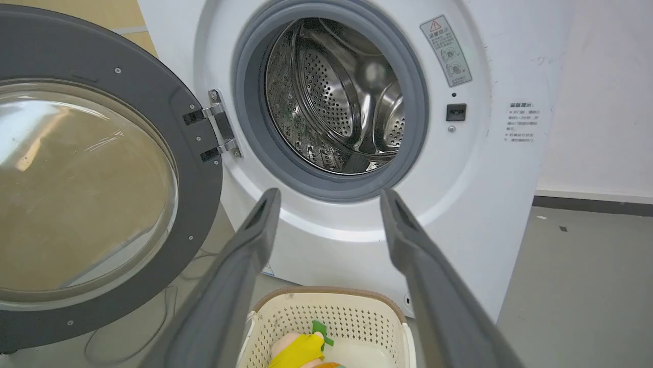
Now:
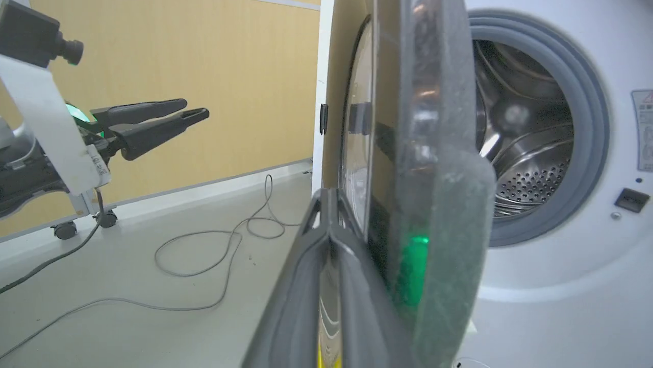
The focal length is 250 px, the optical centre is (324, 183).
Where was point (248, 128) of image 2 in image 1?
hidden
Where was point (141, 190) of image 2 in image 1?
hidden
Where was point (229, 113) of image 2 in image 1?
hidden
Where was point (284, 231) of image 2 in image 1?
hidden
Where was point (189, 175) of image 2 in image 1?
hidden
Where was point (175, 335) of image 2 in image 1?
out of view
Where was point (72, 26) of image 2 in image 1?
out of view
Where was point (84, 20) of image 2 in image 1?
out of view
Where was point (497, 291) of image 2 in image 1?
hidden
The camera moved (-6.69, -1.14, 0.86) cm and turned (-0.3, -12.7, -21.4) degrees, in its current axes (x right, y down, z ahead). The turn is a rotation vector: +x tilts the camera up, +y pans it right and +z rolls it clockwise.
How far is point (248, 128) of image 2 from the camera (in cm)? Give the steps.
Same point in image 1: hidden, so can't triangulate
Depth by eye ≈ 108.0 cm
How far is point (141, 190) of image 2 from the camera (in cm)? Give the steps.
Same point in image 1: hidden, so can't triangulate
Depth by eye ≈ 91.0 cm
